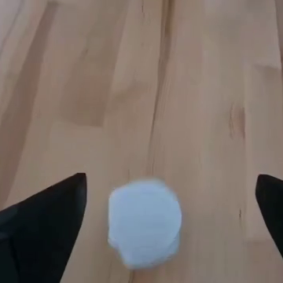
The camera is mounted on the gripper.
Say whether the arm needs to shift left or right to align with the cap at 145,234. left
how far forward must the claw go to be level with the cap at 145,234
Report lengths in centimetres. 1.1
